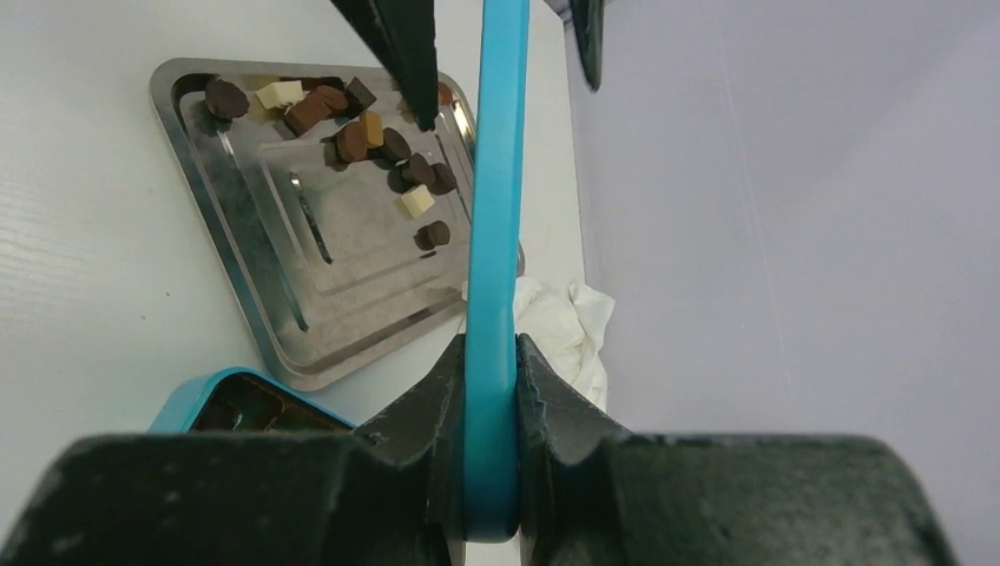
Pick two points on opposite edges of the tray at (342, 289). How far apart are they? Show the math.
True size ≈ 26.0 cm
Opposite edges: (293, 64), (411, 339)
Size in pixels = √((411 - 293)² + (339 - 64)²) = 299 px
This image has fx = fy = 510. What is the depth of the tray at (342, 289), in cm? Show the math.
Distance from the camera = focal length × true size / size in pixels = 510 × 26.0 / 299 = 44.3 cm
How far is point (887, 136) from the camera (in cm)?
55.4
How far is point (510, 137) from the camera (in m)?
0.12
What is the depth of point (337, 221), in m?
0.44
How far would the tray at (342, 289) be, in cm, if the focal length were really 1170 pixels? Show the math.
Distance from the camera = focal length × true size / size in pixels = 1170 × 26.0 / 299 = 101.7 cm
